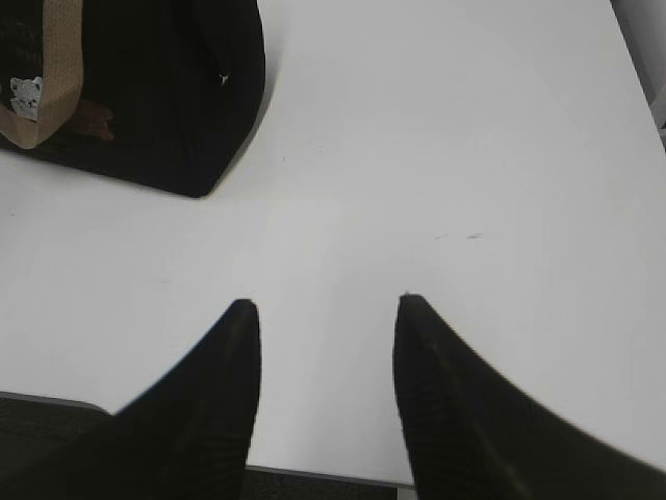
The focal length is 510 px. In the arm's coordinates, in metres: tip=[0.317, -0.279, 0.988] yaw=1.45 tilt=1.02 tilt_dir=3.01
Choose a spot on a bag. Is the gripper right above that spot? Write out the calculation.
Bag: pixel (137, 91)
Going straight down, the gripper lands at: (319, 482)
Offset right in the image ~ -0.121 m
Offset up in the image ~ 0.224 m
Image right, in the arm's axes = (cos(yaw), sin(yaw)) = (cos(1.45), sin(1.45)) = (0.121, 0.993)
Image up, in the arm's axes = (-sin(yaw), cos(yaw)) = (-0.993, 0.121)
Move = offset right * image right + offset up * image up = -0.121 * (0.121, 0.993) + 0.224 * (-0.993, 0.121) = (-0.237, -0.093) m
Target = tip + move = (0.317, -0.279) + (-0.237, -0.093) = (0.080, -0.372) m
Length of the move = sqrt((-0.237)**2 + (-0.093)**2) = 0.255 m
Lined up (within 0.02 m)? 0.255 >= 0.02, so no
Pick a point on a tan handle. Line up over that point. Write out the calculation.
Tan handle: pixel (58, 88)
Going straight down, the gripper lands at: (319, 482)
Offset right in the image ~ -0.169 m
Offset up in the image ~ 0.219 m
Image right, in the arm's axes = (cos(yaw), sin(yaw)) = (cos(1.45), sin(1.45)) = (0.121, 0.993)
Image up, in the arm's axes = (-sin(yaw), cos(yaw)) = (-0.993, 0.121)
Move = offset right * image right + offset up * image up = -0.169 * (0.121, 0.993) + 0.219 * (-0.993, 0.121) = (-0.238, -0.141) m
Target = tip + move = (0.317, -0.279) + (-0.238, -0.141) = (0.079, -0.420) m
Length of the move = sqrt((-0.238)**2 + (-0.141)**2) = 0.277 m
Lined up to begin with (within 0.02 m)? 0.277 >= 0.02, so no
